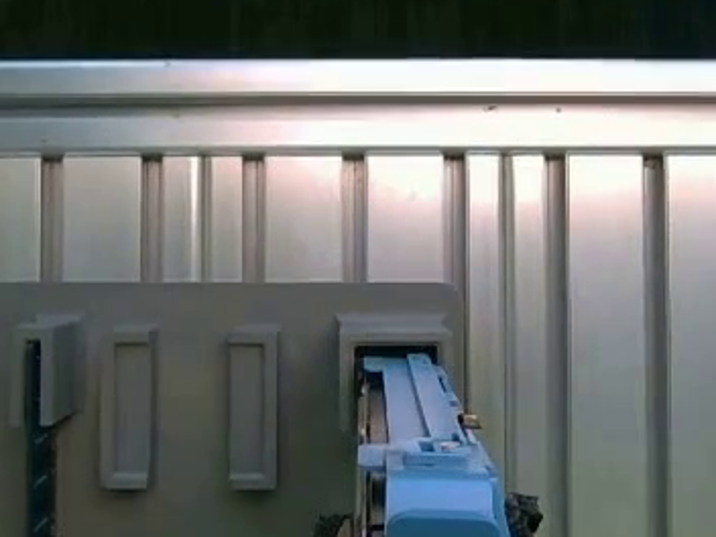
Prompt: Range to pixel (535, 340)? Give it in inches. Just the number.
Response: 12.6

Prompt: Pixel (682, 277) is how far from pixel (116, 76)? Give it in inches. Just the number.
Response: 9.3

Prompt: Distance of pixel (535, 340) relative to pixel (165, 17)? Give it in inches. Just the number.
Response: 36.8

